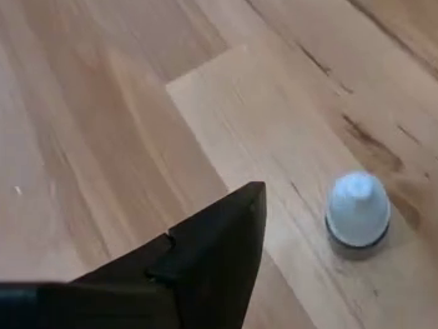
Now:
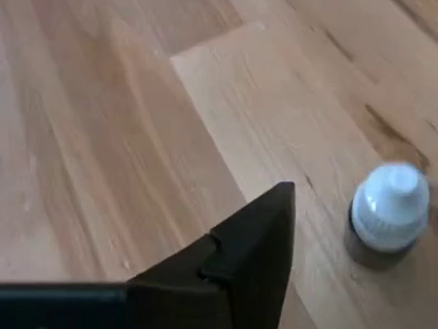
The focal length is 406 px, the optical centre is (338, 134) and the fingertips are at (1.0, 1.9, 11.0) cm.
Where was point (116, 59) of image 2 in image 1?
[116, 87]
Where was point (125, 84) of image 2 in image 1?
[126, 110]
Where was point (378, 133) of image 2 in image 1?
[354, 138]
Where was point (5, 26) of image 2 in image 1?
[17, 70]
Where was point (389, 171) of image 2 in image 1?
[349, 181]
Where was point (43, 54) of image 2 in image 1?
[52, 88]
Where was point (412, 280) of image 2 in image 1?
[389, 270]
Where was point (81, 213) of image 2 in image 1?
[98, 230]
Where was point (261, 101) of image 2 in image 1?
[248, 118]
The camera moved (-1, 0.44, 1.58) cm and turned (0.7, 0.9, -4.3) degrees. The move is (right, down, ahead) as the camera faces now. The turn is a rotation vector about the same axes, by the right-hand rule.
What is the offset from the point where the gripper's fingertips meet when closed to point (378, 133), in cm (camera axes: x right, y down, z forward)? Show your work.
In image 1: (354, 138)
Lens distortion: small
With the camera's turn undone = (354, 138) rotated by (-0.7, -0.9, 4.3) degrees = (347, 144)
Shift in x = 347 − 378 = -31 px
Pixels from centre = 347 − 338 = 9 px
Depth = (focal length × move right − pixels from centre × move ahead) / shift = (406 × (-1) − 9 × 1.58) / (-31) = (-406 − 14.22) / (-31) = -420.22 / (-31) = 13.6 cm
Right of the camera = (x − centre x) × depth / focal length = (378 − 338) × 13.6 / 406 = 1.3 cm
Down from the camera = (y − centre y) × depth / focal length = (133 − 134) × 13.6 / 406 = 0.0 cm
Offset = (right, down, depth) − fingertips = (1.3, 0.0, 13.6) − (1.0, 1.9, 11.0) = (0.3, -1.9, 2.6) cm
Between the fingers? no
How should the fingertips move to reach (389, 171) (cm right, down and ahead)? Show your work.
In image 1: (349, 181)
Lens distortion: small
With the camera's turn undone = (349, 181) rotated by (-0.7, -0.9, 4.3) degrees = (339, 186)
Shift in x = 339 − 389 = -50 px
Pixels from centre = 339 − 338 = 1 px
Depth = (focal length × move right − pixels from centre × move ahead) / shift = (406 × (-1) − 1 × 1.58) / (-50) = (-406 − 1.58) / (-50) = -407.58 / (-50) = 8.2 cm
Right of the camera = (x − centre x) × depth / focal length = (389 − 338) × 8.2 / 406 = 1.0 cm
Down from the camera = (y − centre y) × depth / focal length = (171 − 134) × 8.2 / 406 = 0.7 cm
Offset = (right, down, depth) − fingertips = (1.0, 0.7, 8.2) − (1.0, 1.9, 11.0) = (0.0, -1.2, -2.8) cm
Between the fingers? no
